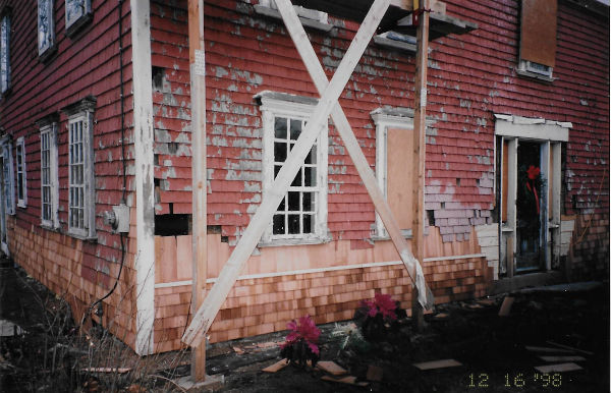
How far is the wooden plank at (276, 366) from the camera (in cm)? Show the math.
Endpoints: (263, 372), (287, 360)
Actual size ≈ 27.3 cm
Apparent size = √((287 − 263)² + (372 − 360)²) = 27 px
Focal length ≈ 420 px
Depth = focal length × actual size ÷ apparent size = 420 × 27.3 ÷ 27 = 424.7 cm
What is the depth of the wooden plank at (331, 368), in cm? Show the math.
Endpoints: (317, 362), (346, 373)
Actual size ≈ 30.9 cm
Apparent size = √((346 − 317)² + (373 − 362)²) = 31 px
Depth = focal length × actual size ÷ apparent size = 420 × 30.9 ÷ 31 = 418.6 cm
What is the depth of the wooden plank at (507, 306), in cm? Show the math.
Endpoints: (510, 296), (502, 316)
Actual size ≈ 32.6 cm
Apparent size = √((510 − 502)² + (316 − 296)²) = 22 px
Depth = focal length × actual size ÷ apparent size = 420 × 32.6 ÷ 22 = 622.4 cm
